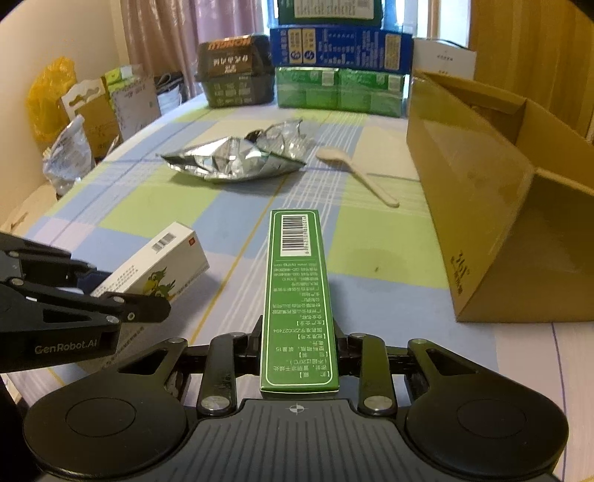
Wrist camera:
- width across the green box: 2.6 centimeters
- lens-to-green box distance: 11.3 centimeters
